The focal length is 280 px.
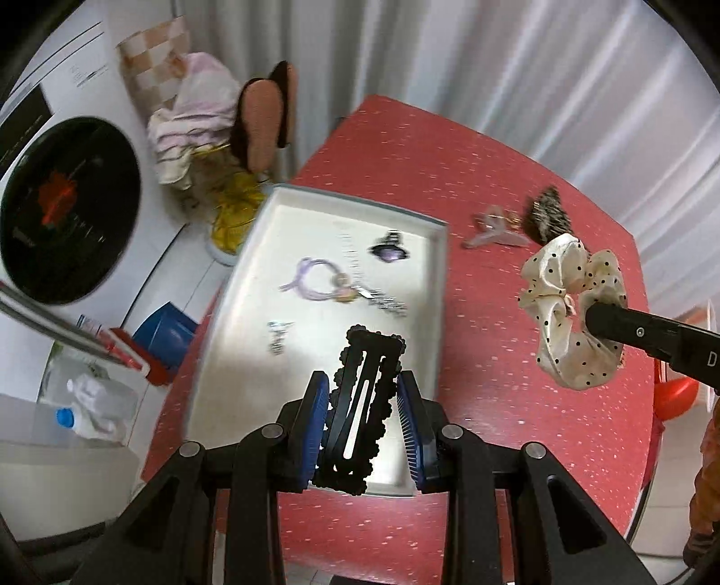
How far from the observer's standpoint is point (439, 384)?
0.884ft

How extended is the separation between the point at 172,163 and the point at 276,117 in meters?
0.25

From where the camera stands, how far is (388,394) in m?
0.12

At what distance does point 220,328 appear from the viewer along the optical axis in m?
0.24

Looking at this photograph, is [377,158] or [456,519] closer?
[456,519]

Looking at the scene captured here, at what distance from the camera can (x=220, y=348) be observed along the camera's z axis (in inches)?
9.76

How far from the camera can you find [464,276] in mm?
321

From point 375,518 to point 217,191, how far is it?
1.11m

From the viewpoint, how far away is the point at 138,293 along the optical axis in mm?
764

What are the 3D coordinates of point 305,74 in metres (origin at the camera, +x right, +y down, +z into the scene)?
(-0.150, -0.608, 0.521)

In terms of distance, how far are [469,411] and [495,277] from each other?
171 millimetres

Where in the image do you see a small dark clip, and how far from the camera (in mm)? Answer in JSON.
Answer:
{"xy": [389, 250], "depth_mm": 294}

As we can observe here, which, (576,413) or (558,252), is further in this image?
(576,413)

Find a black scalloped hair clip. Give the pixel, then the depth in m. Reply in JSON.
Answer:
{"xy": [362, 405], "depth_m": 0.114}

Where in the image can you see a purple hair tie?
(311, 281)

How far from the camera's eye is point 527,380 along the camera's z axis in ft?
0.92

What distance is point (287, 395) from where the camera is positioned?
0.24 m

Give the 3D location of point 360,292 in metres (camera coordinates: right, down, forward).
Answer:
(-0.002, -0.016, 0.289)

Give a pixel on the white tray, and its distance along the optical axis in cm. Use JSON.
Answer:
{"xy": [431, 315], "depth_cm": 28.0}

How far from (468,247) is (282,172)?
78.4cm

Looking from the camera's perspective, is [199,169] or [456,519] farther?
[199,169]
